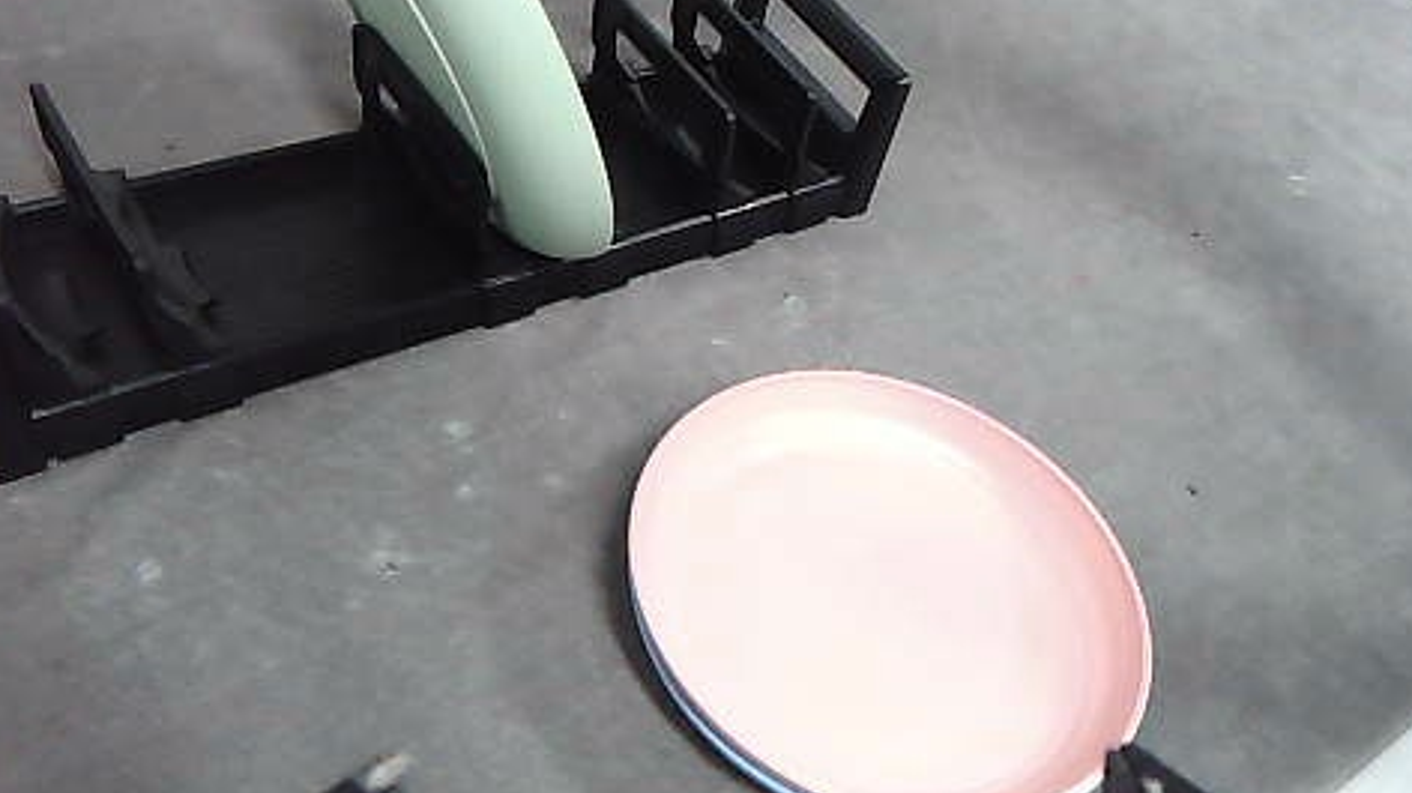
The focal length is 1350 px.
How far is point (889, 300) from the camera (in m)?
0.645
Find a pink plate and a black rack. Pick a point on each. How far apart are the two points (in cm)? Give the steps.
Pink plate: at (892, 602), depth ≈ 52.5 cm
Black rack: at (109, 309), depth ≈ 52.1 cm
Difference across the image ≈ 32.0 cm
Depth difference = 52.5 − 52.1 = 0.4 cm
Distance = √(difference across the image² + depth difference²) = √(32.0² + 0.4²) = 32.0 cm
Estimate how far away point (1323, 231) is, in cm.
76.1
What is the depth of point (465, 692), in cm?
46.7
